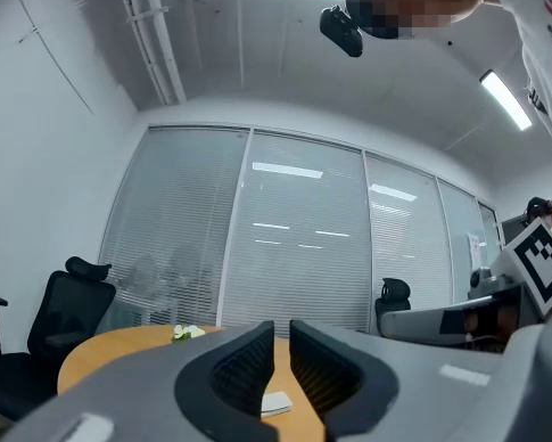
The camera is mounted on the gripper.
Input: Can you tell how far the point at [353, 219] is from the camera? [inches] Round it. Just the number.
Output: 53
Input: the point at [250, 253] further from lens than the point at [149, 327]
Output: yes
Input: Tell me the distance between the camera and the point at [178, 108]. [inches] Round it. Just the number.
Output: 61
